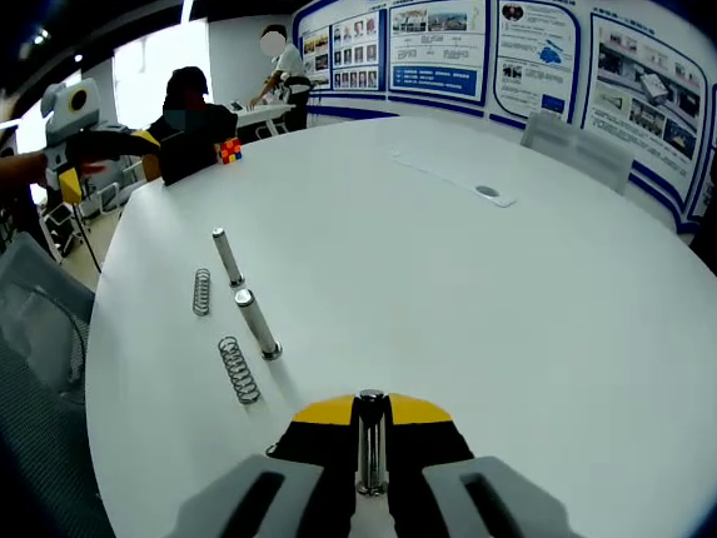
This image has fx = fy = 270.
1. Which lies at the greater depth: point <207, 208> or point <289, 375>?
Point <207, 208>.
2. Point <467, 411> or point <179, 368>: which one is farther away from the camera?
Point <179, 368>.
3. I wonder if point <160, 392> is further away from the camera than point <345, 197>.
Nope.
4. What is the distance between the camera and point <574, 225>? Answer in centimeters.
About 31.4 centimeters.
